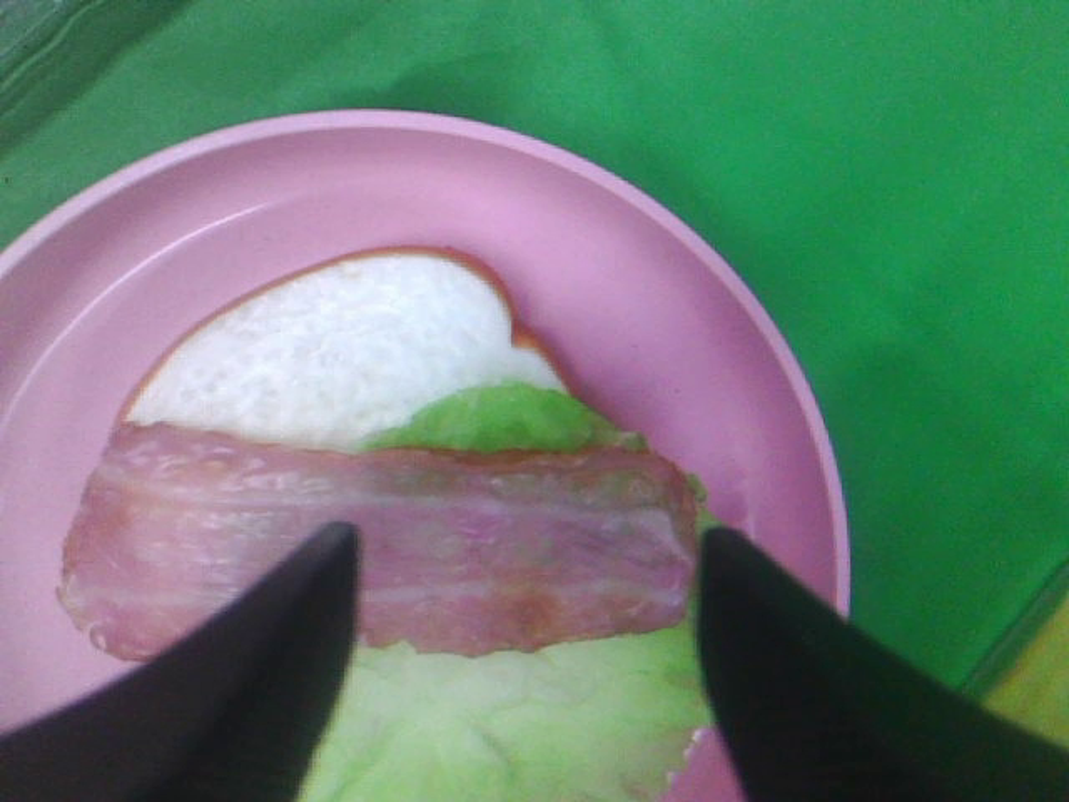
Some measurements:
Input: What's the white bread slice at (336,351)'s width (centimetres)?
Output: About 3.7 cm across.
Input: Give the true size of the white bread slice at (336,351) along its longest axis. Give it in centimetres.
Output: Probably 8.1 cm.
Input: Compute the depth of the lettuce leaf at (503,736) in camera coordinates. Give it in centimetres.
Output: 18.5 cm from the camera.
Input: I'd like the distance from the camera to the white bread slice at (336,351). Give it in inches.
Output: 7.0 in from the camera.
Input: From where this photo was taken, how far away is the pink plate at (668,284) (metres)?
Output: Estimated at 0.190 m.
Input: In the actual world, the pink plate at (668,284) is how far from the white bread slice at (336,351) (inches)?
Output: Roughly 3.0 in.
